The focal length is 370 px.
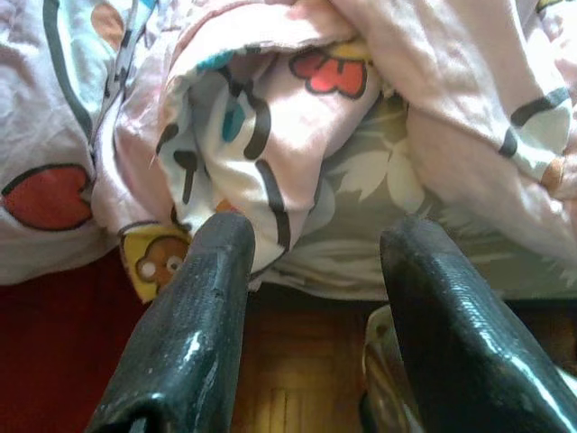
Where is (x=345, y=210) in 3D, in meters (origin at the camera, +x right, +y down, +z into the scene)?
(0.040, -0.004, 0.266)

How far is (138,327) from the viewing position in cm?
6.2

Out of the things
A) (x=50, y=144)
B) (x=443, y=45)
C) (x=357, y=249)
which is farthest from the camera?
(x=357, y=249)

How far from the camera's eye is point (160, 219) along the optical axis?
257mm

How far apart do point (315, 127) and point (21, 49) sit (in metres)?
0.205

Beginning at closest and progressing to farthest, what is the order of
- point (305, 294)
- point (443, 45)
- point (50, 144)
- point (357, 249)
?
point (443, 45) < point (50, 144) < point (357, 249) < point (305, 294)

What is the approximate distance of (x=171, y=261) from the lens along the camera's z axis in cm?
26.6

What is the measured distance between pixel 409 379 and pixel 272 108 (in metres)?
0.179

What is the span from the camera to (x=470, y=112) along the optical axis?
0.673ft

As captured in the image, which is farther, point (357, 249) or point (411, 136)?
point (357, 249)

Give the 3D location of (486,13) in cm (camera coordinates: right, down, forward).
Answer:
(11.0, -11.4, 20.1)

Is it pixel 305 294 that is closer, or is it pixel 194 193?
pixel 194 193

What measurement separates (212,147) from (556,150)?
0.211m

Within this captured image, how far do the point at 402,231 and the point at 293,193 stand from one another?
137 millimetres

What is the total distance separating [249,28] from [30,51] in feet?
0.500

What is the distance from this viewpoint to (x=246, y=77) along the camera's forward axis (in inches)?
8.90

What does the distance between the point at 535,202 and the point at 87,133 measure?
0.298 meters

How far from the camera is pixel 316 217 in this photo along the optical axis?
0.272 meters

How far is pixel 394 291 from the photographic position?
0.303 ft

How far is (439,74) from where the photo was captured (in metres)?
0.203

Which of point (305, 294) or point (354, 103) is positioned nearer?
point (354, 103)

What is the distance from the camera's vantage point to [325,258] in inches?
12.30

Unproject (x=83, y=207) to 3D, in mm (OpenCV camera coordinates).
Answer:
(-158, -7, 270)
